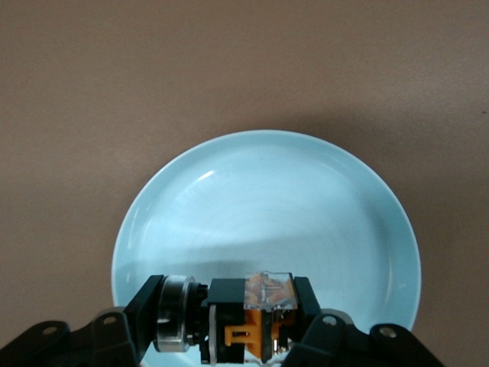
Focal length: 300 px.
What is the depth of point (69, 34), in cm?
18.1
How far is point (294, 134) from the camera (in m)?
0.168
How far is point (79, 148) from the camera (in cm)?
18.9
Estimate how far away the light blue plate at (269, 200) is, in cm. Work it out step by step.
Physical size ≈ 16.9 cm
Edge pixels: (129, 210), (415, 241)
Apparent size = √((415 − 129)² + (241 − 210)²) = 288 px
Distance = focal length × physical size / apparent size = 300 × 16.9 / 288 = 17.6 cm
